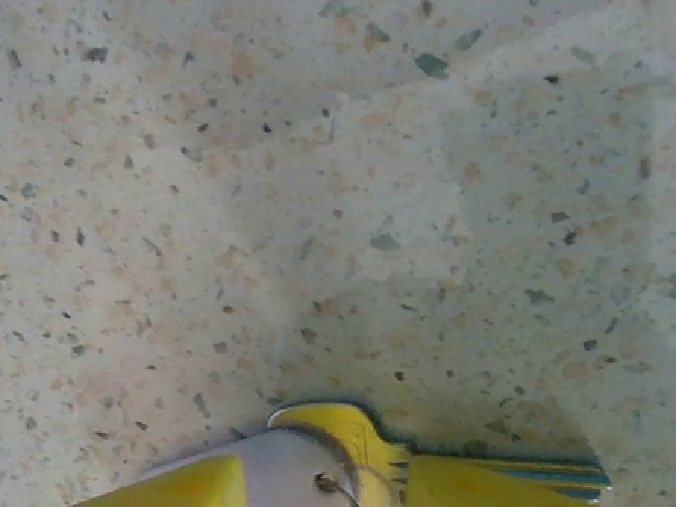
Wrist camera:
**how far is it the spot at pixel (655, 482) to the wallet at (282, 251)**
I can't find the wallet in this picture.

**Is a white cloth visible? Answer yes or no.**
no

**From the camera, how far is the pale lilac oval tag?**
around 9.7 centimeters

